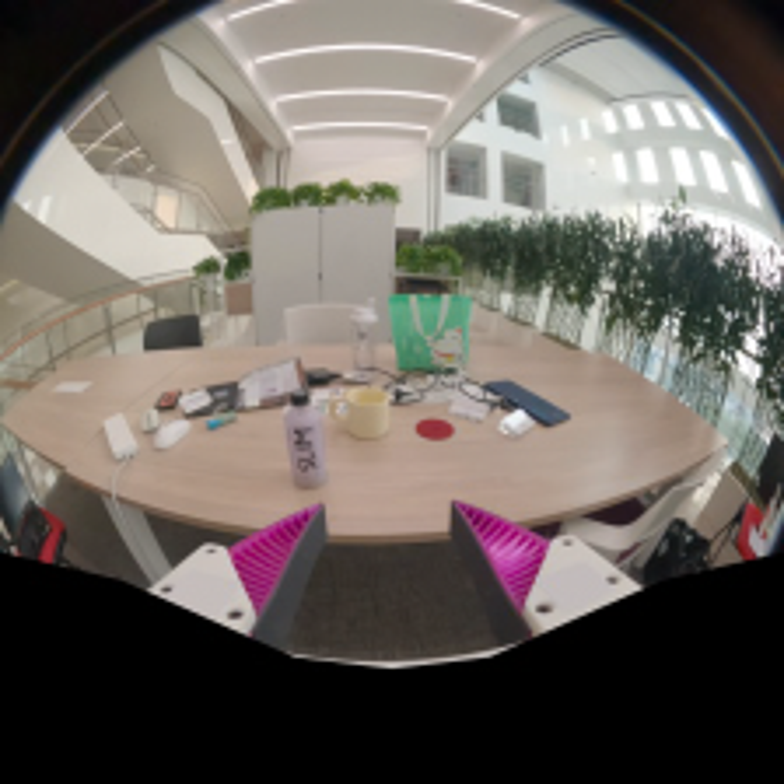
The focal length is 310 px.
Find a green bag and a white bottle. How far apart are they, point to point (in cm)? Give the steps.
Green bag: pixel (428, 330), depth ≈ 99.0 cm
White bottle: pixel (302, 421), depth ≈ 45.6 cm
Offset across the image ≈ 35.3 cm
Depth offset = 99.0 - 45.6 = 53.4 cm
Distance = √(offset across the image² + depth offset²) = √(35.3² + 53.4²) = 64.0 cm
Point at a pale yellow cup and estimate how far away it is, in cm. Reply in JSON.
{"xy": [362, 411], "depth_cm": 63.6}
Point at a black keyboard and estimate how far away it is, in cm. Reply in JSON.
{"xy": [547, 414], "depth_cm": 76.3}
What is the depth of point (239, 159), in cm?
412.6
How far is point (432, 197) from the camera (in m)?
6.42
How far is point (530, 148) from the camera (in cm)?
438.5
